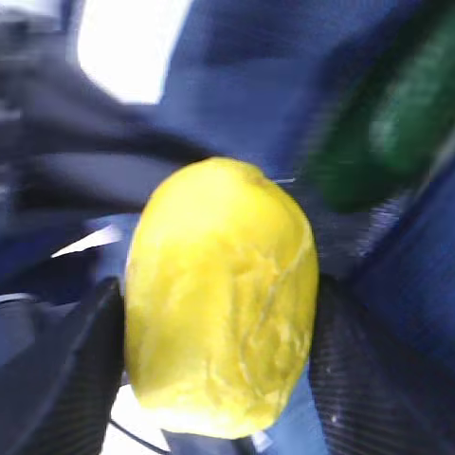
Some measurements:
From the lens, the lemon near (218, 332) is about 94 mm away.
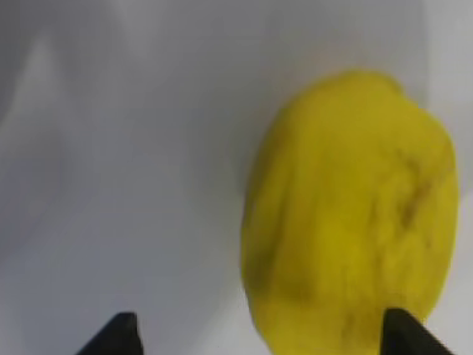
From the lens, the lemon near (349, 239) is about 120 mm away.
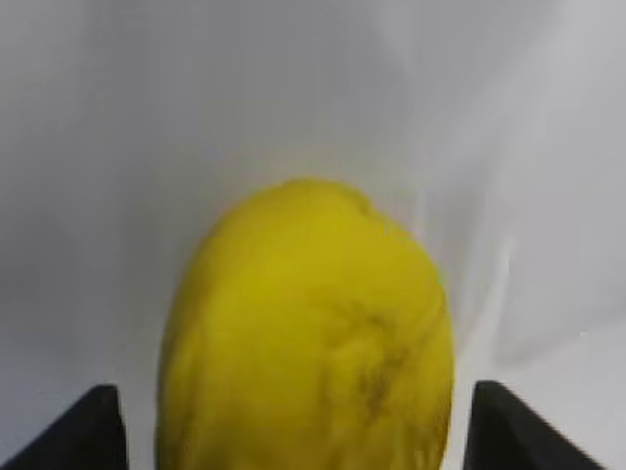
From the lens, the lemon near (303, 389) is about 99 mm away.
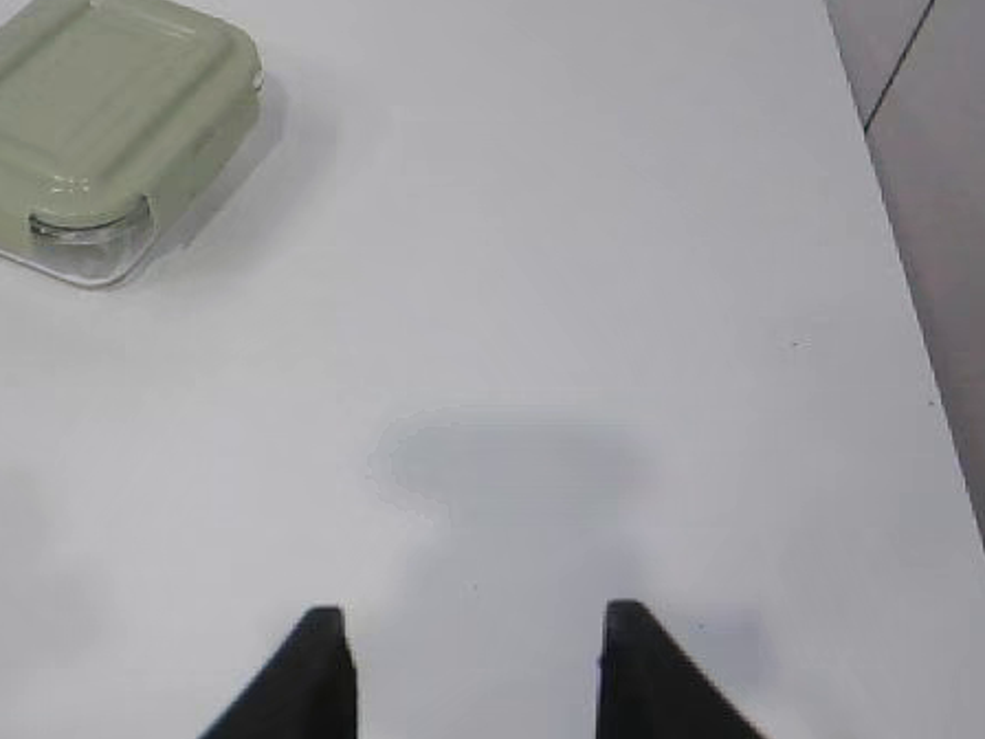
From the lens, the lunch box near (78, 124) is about 405 mm away.
